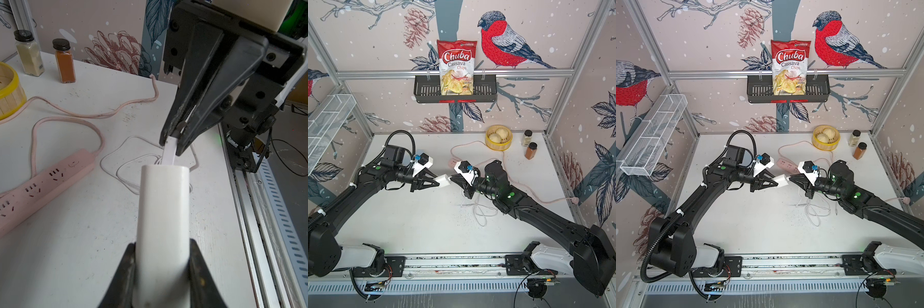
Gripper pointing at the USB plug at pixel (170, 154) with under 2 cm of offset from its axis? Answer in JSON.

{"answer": false}

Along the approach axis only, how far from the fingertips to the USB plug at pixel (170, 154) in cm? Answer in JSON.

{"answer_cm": 3.0}

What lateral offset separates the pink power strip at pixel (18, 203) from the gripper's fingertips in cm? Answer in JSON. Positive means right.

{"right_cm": -22.5}

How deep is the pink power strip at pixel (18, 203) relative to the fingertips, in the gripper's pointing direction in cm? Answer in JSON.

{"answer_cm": 15.3}

